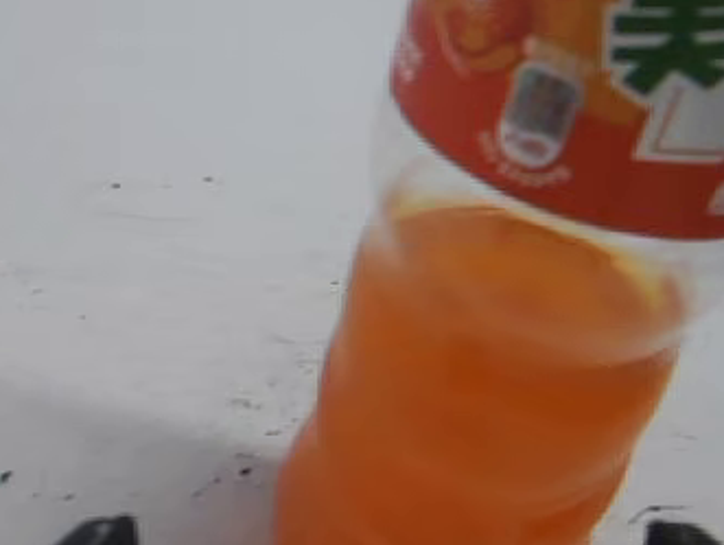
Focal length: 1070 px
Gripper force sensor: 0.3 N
What's the 3D distance the point at x=696, y=416 to the point at x=517, y=397? Answer in cm. Roughly is fine. Reply in plain English.
Answer: Just about 15 cm.
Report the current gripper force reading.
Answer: The gripper force reading is 0.3 N.
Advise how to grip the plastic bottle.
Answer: Grip it gently but firmly around its sides so the thin plastic doesn't crumple or slip.
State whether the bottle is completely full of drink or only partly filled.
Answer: The bottle is only partly filled.
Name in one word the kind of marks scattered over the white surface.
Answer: Specks
